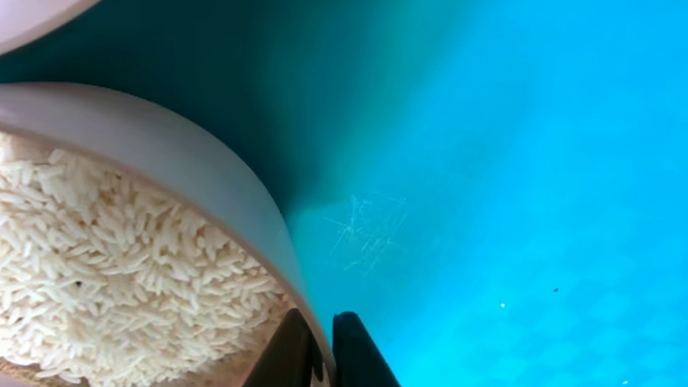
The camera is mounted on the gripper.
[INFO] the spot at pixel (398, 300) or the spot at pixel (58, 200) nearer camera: spot at pixel (58, 200)
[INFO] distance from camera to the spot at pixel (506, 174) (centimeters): 11.6
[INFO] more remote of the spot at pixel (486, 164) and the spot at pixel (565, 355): spot at pixel (565, 355)
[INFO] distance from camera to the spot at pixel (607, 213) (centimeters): 12.6
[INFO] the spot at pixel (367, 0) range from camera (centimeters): 9.0
